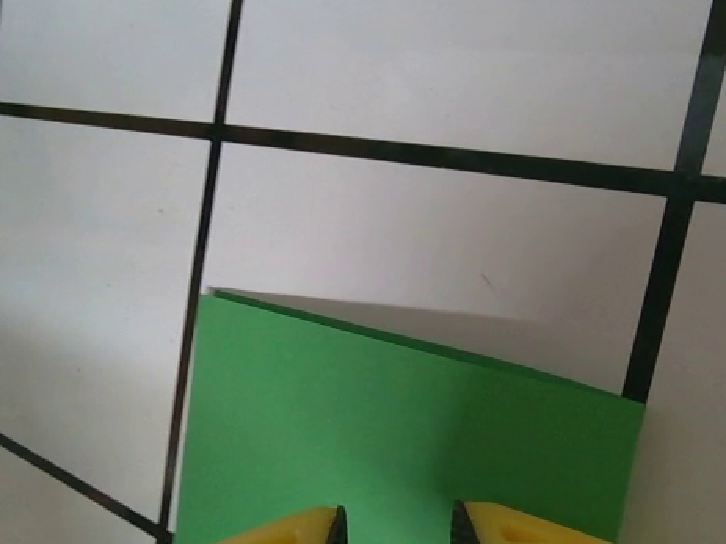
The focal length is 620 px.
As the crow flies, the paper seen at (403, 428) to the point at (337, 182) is 5.1cm.
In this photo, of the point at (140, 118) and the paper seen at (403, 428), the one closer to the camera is the paper seen at (403, 428).
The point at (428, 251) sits 11.6cm from the camera.
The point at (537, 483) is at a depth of 10.1cm.
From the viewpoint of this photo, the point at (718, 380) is 9.0cm away.
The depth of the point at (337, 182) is 12.8cm.
